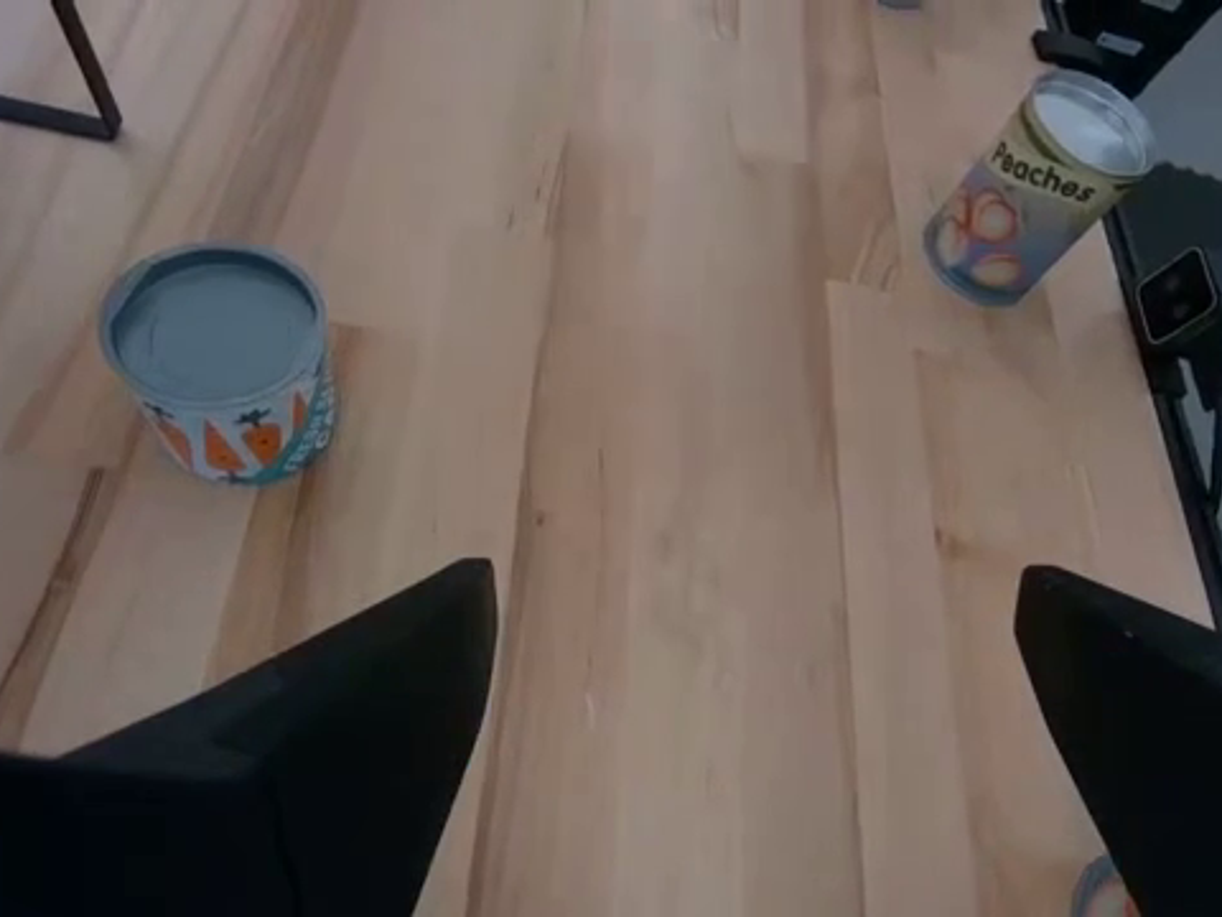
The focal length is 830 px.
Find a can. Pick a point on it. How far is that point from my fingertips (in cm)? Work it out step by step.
Where the fingertips would meet: at (776, 610), depth ~ 11.0 cm
Can: at (212, 309), depth ~ 26.6 cm
Ahead = object depth - fingertip depth = 26.6 - 11.0 = 15.6 cm
Right of the fingertips ~ -16.9 cm
Down from the fingertips ~ -7.0 cm
Straight-line distance = sqrt(ahead**2 + right**2 + down**2) = sqrt(15.6**2 + (-16.9)**2 + (-7.0)**2) = 24.0 cm
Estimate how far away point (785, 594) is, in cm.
34.0
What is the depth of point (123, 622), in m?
0.27
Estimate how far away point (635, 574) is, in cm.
32.5
